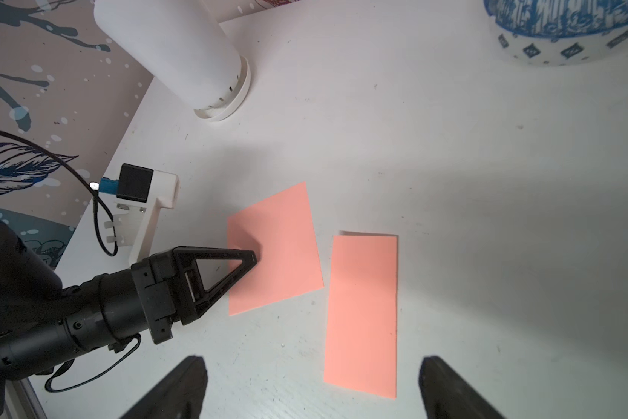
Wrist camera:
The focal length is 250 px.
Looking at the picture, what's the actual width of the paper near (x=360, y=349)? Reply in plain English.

The paper near (x=360, y=349) measures 60 mm across.

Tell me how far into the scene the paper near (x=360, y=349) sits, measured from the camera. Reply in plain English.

Relative to the camera, the paper near (x=360, y=349) sits at a depth of 214 mm.

